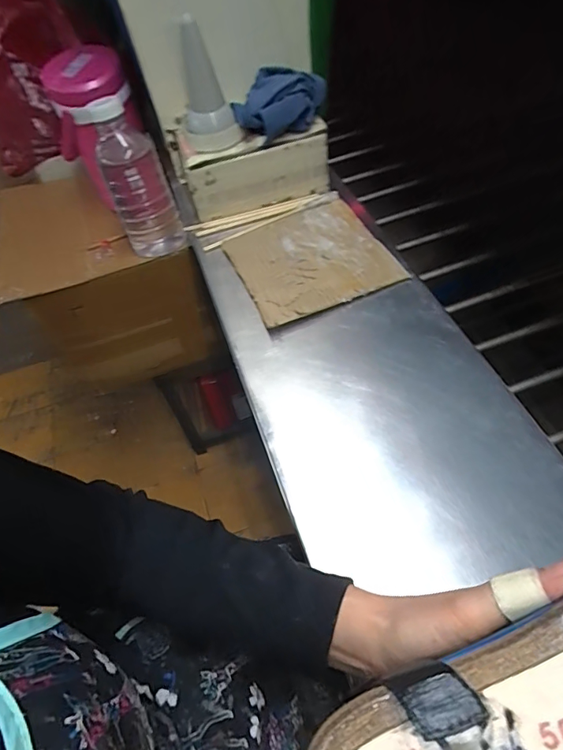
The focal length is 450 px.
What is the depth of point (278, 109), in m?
0.567
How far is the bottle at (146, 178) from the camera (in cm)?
69.4
